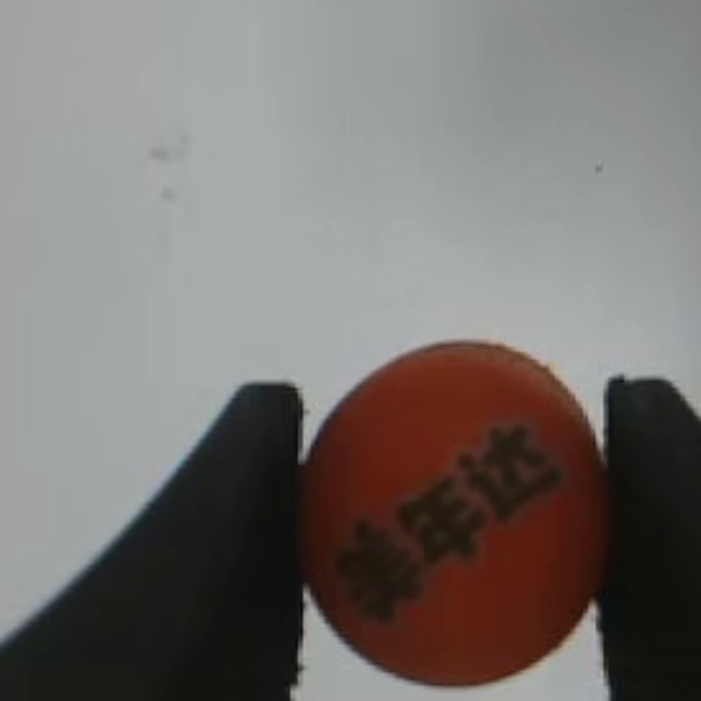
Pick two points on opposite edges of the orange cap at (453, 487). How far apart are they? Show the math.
Real span ≈ 2.9 cm
Edge pixels: (453, 342), (453, 684)
Span in the image = 684 - 342 = 342 px
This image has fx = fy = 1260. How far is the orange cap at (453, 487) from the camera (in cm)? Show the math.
Depth = focal length · real span / span in the image = 1260 · 2.9 / 342 = 10.7 cm
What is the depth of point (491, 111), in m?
0.23
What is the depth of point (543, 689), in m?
0.24
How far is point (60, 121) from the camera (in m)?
0.24
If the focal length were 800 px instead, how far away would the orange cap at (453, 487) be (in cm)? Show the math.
Depth = focal length · real span / span in the image = 800 · 2.9 / 342 = 6.8 cm
